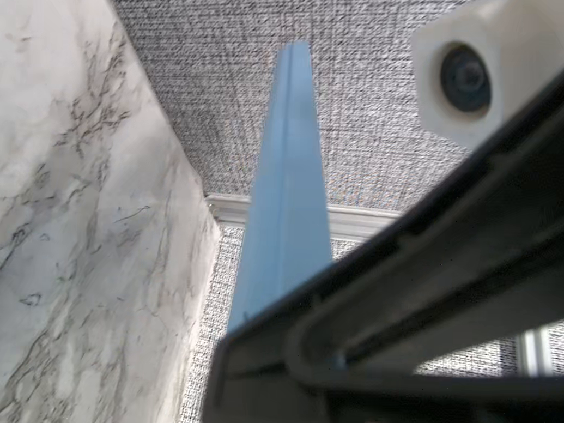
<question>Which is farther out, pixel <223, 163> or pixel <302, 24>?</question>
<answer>Pixel <223, 163>.</answer>
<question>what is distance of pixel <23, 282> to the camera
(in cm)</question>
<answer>Roughly 20 centimetres.</answer>
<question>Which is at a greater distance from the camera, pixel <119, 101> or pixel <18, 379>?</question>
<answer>Pixel <119, 101>.</answer>
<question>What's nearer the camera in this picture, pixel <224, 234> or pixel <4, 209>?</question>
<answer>Pixel <4, 209>.</answer>
